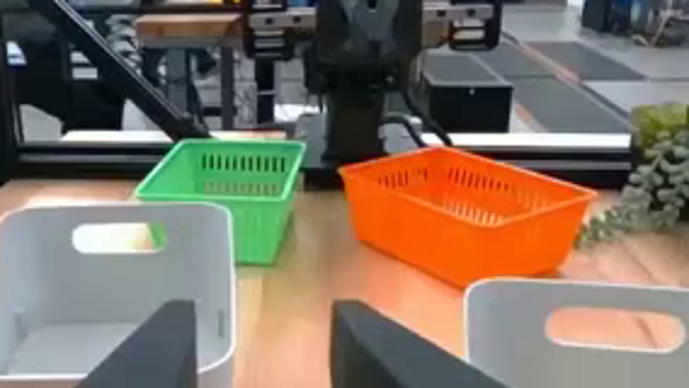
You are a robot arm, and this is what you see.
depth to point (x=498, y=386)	3.2 in.
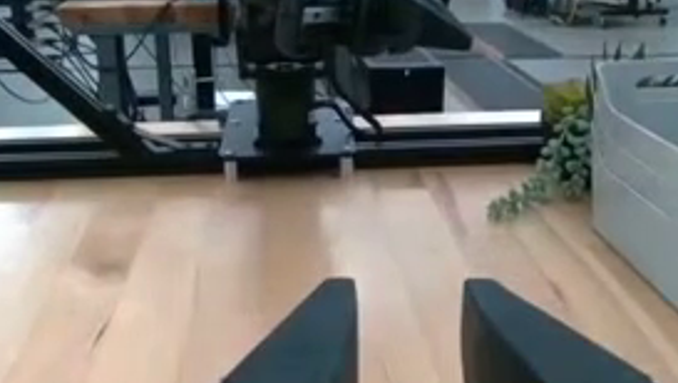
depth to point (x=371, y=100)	24.0 in.
